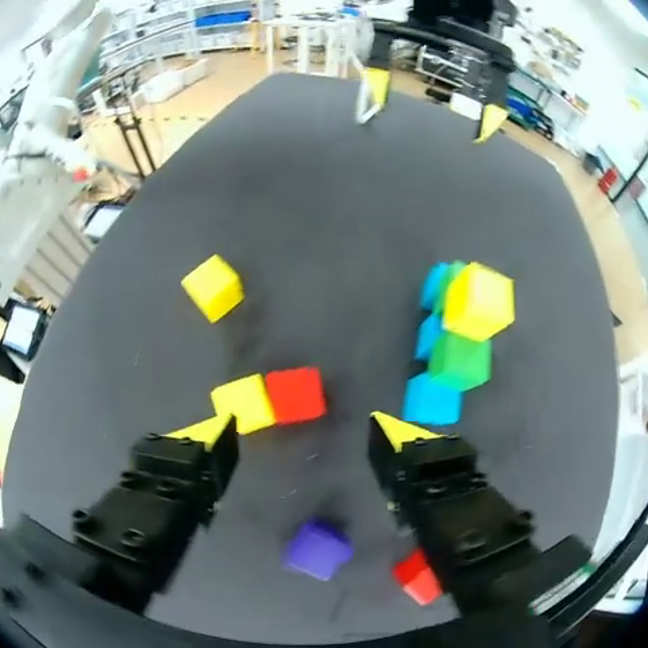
Query: how wide the red cube at pixel 294,390 is?
Result: Around 0.031 m across.
Query: how far away is the bright yellow cube at pixel 481,296 from the camera in this shot
Result: Looks like 0.132 m.
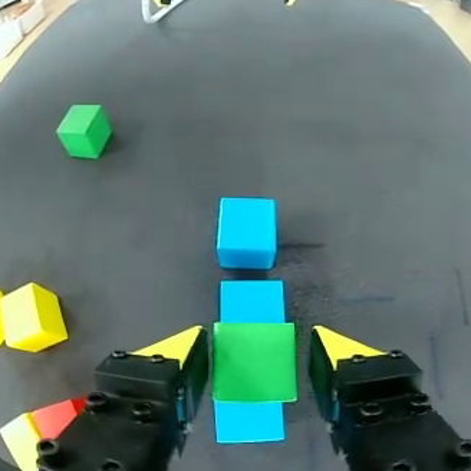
Query: how wide the end blue cube at pixel 246,244 is?
Result: Around 0.030 m across.
Query: how far away is the yellow cube at pixel 32,313 from the camera in this shot
Result: Looks like 0.119 m.
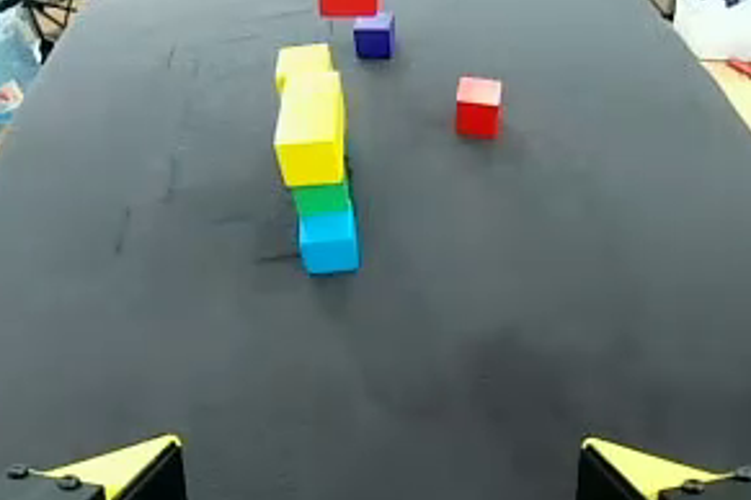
Query: how wide the yellow cube at pixel 310,135 is?
Result: Around 0.034 m across.
Query: how far away is the yellow cube at pixel 310,135 from the camera in this shot
Result: Looks like 0.265 m.
